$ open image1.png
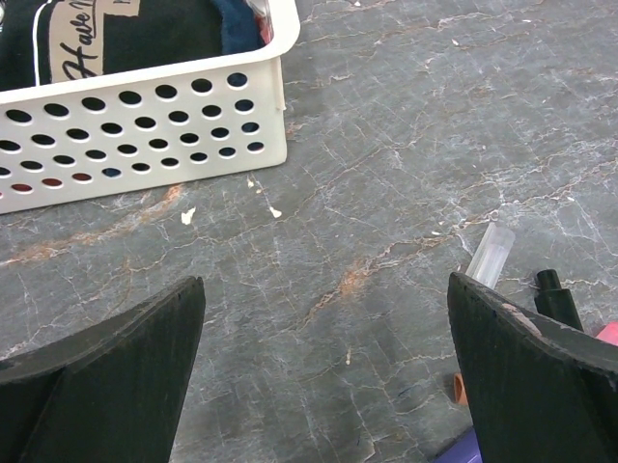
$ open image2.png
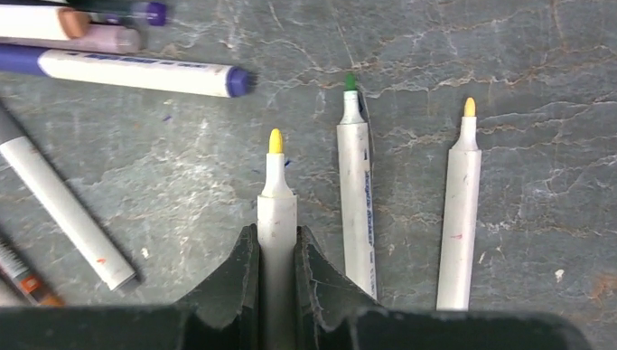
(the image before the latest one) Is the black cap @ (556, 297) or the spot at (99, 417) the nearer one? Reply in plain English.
The spot at (99, 417).

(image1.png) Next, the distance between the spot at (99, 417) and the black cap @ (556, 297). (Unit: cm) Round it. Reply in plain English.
I'd say 19 centimetres.

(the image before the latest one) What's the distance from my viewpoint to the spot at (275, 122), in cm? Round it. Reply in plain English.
The camera is 20 centimetres from the spot at (275, 122).

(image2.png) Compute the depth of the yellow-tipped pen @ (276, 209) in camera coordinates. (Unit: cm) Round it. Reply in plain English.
12 centimetres.

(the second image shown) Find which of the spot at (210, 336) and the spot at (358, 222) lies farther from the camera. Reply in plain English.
The spot at (358, 222) is farther.

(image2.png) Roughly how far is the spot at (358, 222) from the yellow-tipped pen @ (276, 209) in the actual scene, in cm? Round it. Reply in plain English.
They're about 6 centimetres apart.

